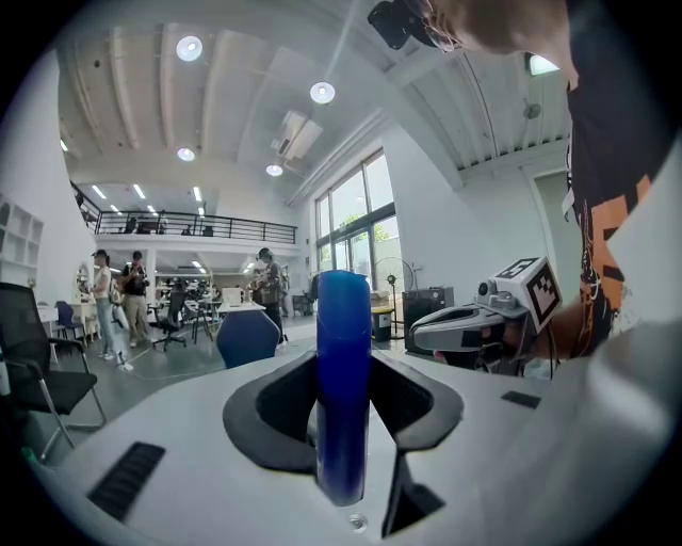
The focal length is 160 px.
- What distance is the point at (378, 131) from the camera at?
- The camera is 3.28 m from the point at (378, 131).
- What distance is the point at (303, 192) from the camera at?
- The camera is 5.66 m from the point at (303, 192).
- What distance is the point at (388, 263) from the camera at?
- The camera is 3.55 m from the point at (388, 263).
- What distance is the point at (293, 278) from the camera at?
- The camera is 6.39 m from the point at (293, 278).
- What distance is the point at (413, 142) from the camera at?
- The camera is 2.62 m from the point at (413, 142).
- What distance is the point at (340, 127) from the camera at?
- The camera is 3.68 m from the point at (340, 127).
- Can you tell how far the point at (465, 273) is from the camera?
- Its depth is about 2.15 m.
